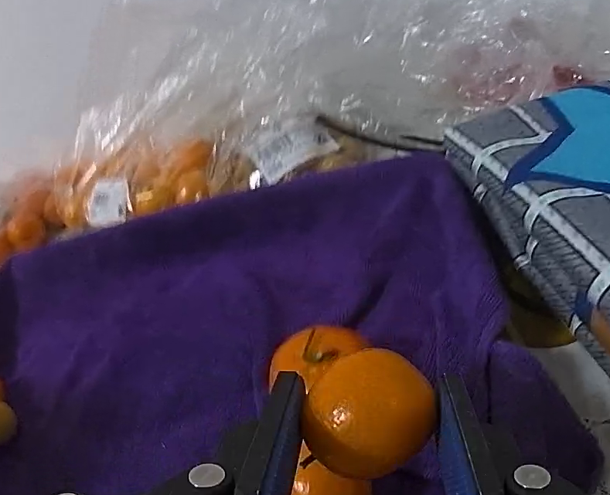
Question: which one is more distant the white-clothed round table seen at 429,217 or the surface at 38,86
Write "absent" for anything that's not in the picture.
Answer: absent

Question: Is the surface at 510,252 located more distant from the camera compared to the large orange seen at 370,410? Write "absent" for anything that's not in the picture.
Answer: Yes.

